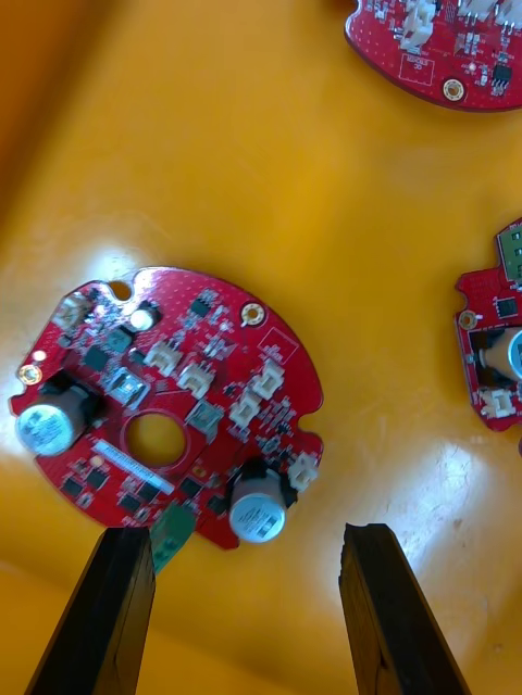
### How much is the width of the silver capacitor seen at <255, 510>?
1.5 cm

